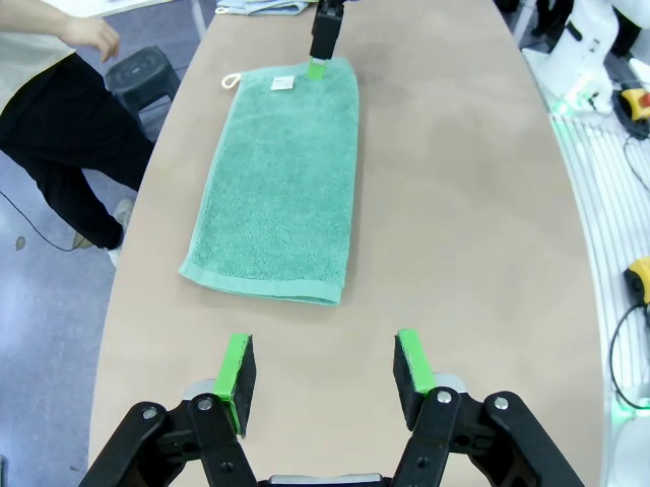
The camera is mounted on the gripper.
Which is further into the scene, the point at (570, 347) or the point at (483, 140)?
The point at (483, 140)
Guess how far the point at (609, 111) is from the lens.
64.9 centimetres
Estimate the camera's range to the point at (329, 267).
39.3 centimetres
